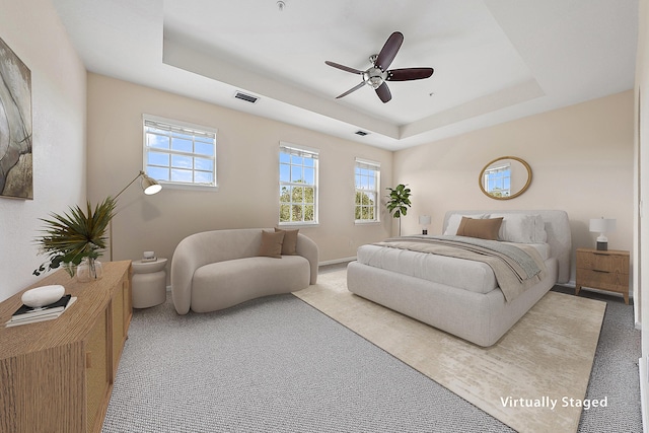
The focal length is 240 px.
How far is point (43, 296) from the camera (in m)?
1.106
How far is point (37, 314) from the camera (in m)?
1.055
